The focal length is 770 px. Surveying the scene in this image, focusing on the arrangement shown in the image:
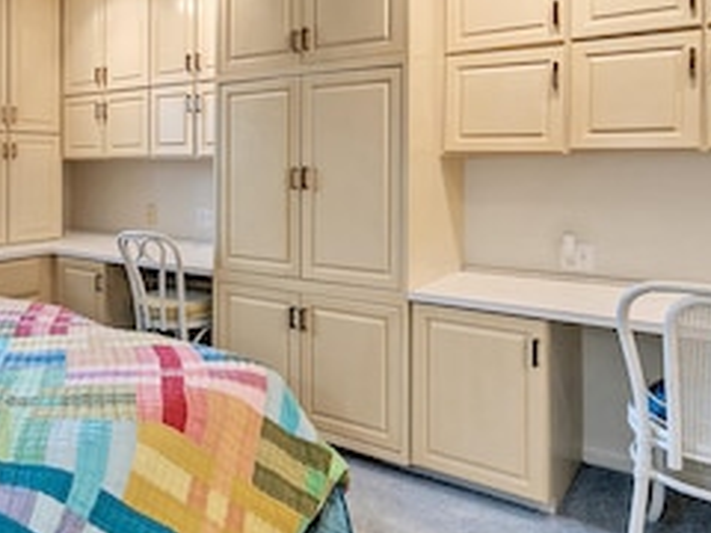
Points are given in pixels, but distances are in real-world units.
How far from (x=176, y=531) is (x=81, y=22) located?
3.73 meters

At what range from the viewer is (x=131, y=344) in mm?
2244

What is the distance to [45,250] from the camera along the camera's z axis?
4273 mm

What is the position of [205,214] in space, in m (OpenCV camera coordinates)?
(-0.92, -0.31, 4.51)

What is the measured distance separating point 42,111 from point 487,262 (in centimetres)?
285

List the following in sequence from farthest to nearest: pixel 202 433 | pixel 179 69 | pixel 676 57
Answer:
pixel 179 69 > pixel 676 57 > pixel 202 433

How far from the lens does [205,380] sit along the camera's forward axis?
6.69ft

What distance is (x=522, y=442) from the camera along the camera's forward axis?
2.98m

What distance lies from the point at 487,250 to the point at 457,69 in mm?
826

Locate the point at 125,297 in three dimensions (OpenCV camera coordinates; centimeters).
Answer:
(-134, 18, 425)

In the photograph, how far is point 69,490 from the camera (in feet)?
4.94

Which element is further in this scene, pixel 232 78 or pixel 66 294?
pixel 66 294

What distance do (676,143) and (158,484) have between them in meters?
2.15

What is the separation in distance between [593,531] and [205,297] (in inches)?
80.1

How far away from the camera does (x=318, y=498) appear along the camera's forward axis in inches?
86.4

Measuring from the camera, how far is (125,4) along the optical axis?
4.33 meters

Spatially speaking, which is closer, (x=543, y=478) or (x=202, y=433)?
(x=202, y=433)

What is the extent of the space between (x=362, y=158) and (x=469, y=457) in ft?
4.14

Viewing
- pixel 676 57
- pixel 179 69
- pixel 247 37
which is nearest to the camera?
pixel 676 57

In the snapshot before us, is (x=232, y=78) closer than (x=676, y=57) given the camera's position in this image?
No

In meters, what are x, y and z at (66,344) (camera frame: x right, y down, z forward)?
(-0.87, 0.24, 2.19)

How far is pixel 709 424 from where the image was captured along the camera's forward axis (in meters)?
2.41

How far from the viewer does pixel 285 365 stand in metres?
3.48
